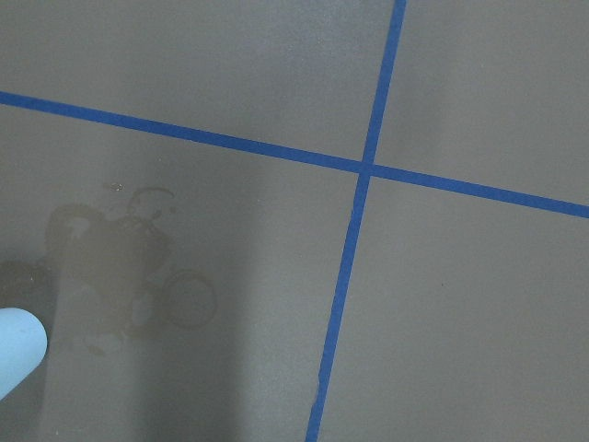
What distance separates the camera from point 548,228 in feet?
1.182

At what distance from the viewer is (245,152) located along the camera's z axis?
356mm

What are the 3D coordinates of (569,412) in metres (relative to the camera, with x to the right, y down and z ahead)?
(0.239, 0.168, 0.367)

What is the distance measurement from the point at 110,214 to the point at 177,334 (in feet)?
0.381

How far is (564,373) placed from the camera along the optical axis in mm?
365

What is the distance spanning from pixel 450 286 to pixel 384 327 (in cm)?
6.6

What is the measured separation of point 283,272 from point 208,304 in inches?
2.74

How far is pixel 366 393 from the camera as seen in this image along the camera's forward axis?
36.4 centimetres

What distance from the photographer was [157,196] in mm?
356

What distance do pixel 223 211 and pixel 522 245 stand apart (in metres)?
0.255

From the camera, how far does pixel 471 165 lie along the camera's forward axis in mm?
358

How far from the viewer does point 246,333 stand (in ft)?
1.185

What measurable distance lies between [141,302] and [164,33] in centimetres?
22.6

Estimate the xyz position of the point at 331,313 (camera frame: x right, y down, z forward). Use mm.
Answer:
(32, 80, 361)

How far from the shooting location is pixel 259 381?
0.363 m

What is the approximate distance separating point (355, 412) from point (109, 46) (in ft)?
1.221

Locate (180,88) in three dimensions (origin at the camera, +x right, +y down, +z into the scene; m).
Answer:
(-0.095, -0.109, 0.353)

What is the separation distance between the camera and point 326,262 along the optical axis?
36.0 cm
